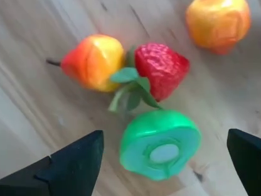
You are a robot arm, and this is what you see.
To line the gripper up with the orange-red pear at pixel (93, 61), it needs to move 4 centimetres left.
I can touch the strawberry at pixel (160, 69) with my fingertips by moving 1 centimetre left, 4 centimetres up and 0 centimetres forward.
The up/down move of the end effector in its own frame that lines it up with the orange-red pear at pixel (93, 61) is 4 centimetres up.
